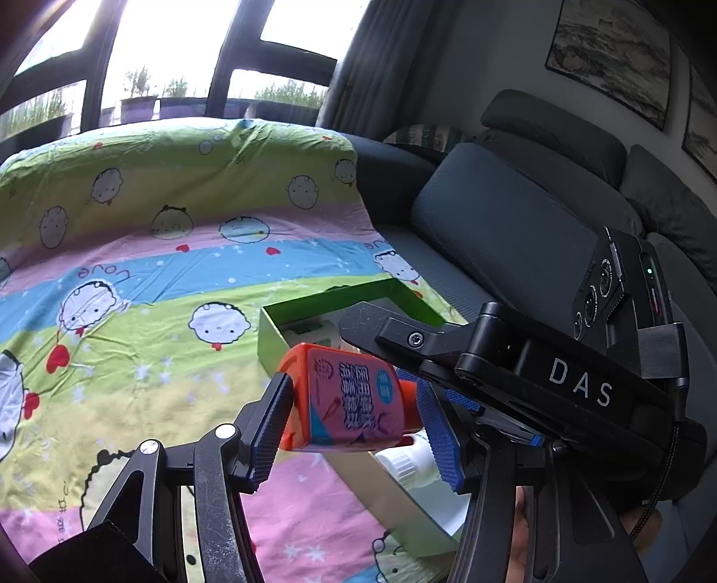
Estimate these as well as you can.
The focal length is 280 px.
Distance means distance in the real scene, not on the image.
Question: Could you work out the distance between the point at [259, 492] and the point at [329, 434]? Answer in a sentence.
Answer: The point at [259, 492] and the point at [329, 434] are 6.1 in apart.

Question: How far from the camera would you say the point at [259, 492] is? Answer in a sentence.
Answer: Looking through the camera, the point at [259, 492] is about 7.4 in away.

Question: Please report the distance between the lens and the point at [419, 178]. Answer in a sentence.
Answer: Judging by eye, the point at [419, 178] is 32.2 in from the camera.

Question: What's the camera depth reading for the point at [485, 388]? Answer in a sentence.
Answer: The point at [485, 388] has a depth from the camera of 2.5 in.

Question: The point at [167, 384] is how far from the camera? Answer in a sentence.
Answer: Measured from the camera, the point at [167, 384] is 9.2 in away.

